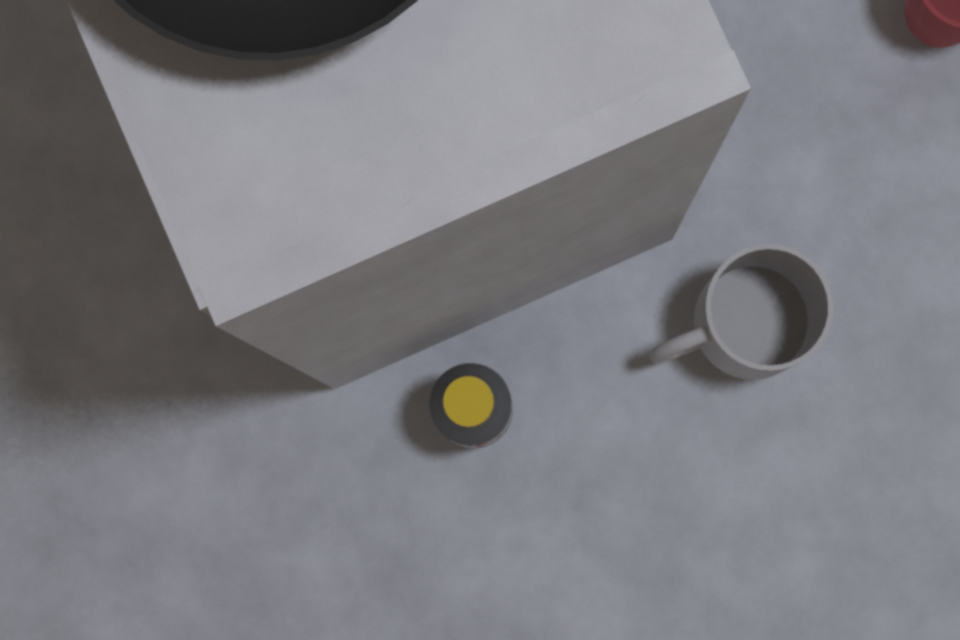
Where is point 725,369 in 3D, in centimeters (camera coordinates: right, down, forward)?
(15.8, 3.2, 131.1)

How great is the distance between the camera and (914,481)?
4.332 ft

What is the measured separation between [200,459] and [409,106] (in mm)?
542

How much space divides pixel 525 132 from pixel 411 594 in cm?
54.6

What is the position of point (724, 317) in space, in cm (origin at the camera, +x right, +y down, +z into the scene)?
(16.0, -0.2, 132.9)

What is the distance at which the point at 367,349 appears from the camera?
1.184 metres

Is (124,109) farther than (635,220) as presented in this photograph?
No

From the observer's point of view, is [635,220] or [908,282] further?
[908,282]

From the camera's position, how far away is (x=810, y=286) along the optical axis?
4.199 ft

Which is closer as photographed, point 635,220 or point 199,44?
point 199,44

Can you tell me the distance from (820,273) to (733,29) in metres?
0.204

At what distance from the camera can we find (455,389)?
1.220 meters

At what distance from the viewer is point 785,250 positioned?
123.7 centimetres

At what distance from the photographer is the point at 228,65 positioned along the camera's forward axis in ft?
2.794

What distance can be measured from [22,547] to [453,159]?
60.7 centimetres

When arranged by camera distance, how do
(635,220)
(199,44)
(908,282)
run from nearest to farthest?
(199,44) → (635,220) → (908,282)

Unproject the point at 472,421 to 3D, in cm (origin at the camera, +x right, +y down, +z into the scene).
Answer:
(-0.4, 6.1, 121.8)

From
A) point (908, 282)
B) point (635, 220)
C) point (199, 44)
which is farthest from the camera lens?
point (908, 282)

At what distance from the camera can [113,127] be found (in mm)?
1356

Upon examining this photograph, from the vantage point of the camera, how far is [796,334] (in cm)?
132.7

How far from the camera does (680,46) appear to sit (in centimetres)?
84.7

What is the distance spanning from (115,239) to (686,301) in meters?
0.380

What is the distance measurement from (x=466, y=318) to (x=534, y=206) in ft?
1.170
